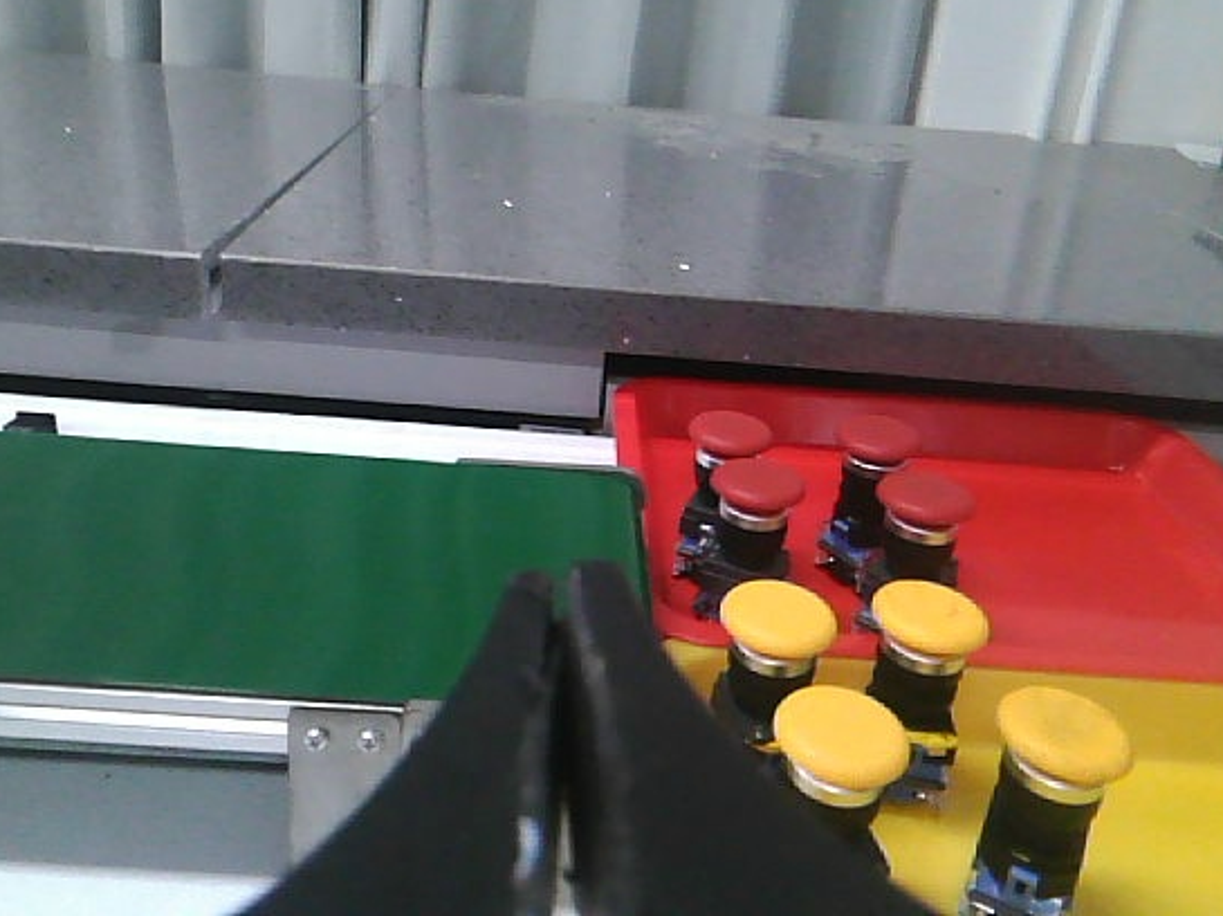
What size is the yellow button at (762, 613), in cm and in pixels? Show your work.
Physical size: about 3.6 cm
Endpoints: (724, 601), (832, 637)
Size in pixels = sqrt((832 - 724)^2 + (637 - 601)^2) = 114 px
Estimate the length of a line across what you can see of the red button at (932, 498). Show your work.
Physical size: about 3.7 cm
Endpoints: (880, 498), (972, 498)
Size in pixels = 972 - 880 = 92 px
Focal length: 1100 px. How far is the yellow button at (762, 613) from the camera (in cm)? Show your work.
Depth = focal length * physical size / size in pixels = 1100 * 3.6 / 114 = 34.7 cm
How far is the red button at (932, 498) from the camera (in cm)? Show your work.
Depth = focal length * physical size / size in pixels = 1100 * 3.7 / 92 = 44.2 cm
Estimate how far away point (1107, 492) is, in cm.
62.4
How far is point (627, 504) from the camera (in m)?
0.45
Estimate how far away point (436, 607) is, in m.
0.37
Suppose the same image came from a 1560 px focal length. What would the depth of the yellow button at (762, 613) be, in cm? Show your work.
Depth = focal length * physical size / size in pixels = 1560 * 3.6 / 114 = 49.3 cm
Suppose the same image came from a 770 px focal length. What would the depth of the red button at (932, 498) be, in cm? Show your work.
Depth = focal length * physical size / size in pixels = 770 * 3.7 / 92 = 31.0 cm
